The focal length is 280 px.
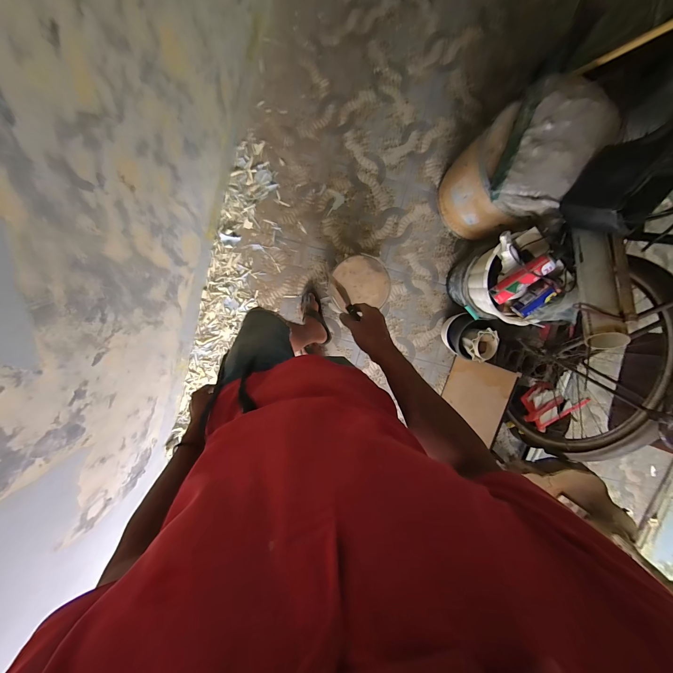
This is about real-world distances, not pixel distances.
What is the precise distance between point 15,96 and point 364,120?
49.02 inches

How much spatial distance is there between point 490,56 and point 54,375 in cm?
199.9

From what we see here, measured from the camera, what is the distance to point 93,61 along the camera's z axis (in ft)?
1.784

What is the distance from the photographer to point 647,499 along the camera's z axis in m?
1.565

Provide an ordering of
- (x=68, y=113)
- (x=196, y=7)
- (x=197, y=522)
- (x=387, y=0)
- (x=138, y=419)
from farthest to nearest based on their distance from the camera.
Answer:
(x=387, y=0) > (x=138, y=419) > (x=196, y=7) > (x=68, y=113) > (x=197, y=522)

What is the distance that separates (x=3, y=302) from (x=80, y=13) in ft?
1.726

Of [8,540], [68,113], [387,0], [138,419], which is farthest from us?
[387,0]

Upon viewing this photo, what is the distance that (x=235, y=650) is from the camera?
147 mm

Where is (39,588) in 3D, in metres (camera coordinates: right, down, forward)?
(-0.754, 0.642, 0.720)

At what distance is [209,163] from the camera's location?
1085mm

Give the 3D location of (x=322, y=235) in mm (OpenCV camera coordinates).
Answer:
(-66, -480, 1346)

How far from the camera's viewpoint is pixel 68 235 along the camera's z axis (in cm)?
57.9

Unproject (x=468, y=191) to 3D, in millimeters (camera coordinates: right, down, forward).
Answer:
(507, -556, 1085)

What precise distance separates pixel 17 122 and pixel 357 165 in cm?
113.2

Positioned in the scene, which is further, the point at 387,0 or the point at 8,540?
the point at 387,0

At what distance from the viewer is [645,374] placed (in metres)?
0.798

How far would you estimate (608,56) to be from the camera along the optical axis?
92.2 centimetres

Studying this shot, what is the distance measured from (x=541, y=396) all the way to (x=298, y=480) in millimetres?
1263

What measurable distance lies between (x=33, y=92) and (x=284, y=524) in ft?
2.442

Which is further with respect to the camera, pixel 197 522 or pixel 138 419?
pixel 138 419

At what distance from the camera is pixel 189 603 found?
169mm

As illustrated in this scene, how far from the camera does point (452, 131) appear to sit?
130.3cm

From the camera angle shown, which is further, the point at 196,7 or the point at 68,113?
the point at 196,7
